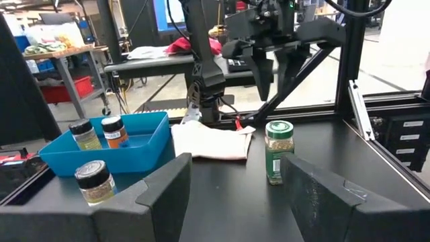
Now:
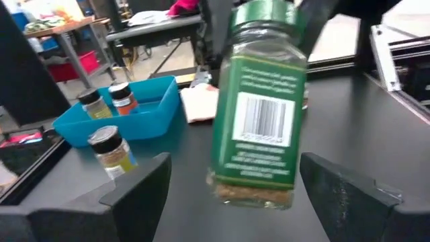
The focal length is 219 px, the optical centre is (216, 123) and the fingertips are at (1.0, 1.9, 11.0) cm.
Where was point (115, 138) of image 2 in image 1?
[102, 174]
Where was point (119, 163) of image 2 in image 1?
[103, 199]
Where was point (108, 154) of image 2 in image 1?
[93, 190]
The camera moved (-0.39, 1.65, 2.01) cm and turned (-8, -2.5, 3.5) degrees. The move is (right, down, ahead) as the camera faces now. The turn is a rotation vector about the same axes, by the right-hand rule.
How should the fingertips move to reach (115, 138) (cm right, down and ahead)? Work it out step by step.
In image 1: (102, 174)
Lens distortion: small
Without the rotation = (102, 174) rotated by (8, 2.5, -3.5) degrees = (119, 148)
Shift in y = 148 - 138 = 10 px
Pixels from centre = 148 - 123 = 25 px
Depth = (focal length * move down - pixels from centre * move ahead) / shift = (219 * 1.65 - 25 * 2.01) / 10 = (361.35 - 50.25) / 10 = 311.1 / 10 = 31.1 cm
Right of the camera ≈ -14.6 cm
Down from the camera ≈ 2.3 cm
From the fingertips = (right, down, depth) - fingertips = (-14.6, 2.3, 31.1) - (1.0, 1.9, 11.0) = (-15.6, 0.4, 20.1) cm
Between the fingers? no
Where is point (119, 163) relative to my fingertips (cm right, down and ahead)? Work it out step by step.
In image 1: (103, 199)
Lens distortion: small
Without the rotation = (103, 199) rotated by (8, 2.5, -3.5) degrees = (123, 171)
Shift in y = 171 - 163 = 8 px, too small to triangulate
Estimated depth ≈ 32.3 cm
Right of the camera ≈ -14.6 cm
Down from the camera ≈ 6.0 cm
From the fingertips = (right, down, depth) - fingertips = (-14.6, 6.0, 32.3) - (1.0, 1.9, 11.0) = (-15.6, 4.1, 21.3) cm
Between the fingers? no
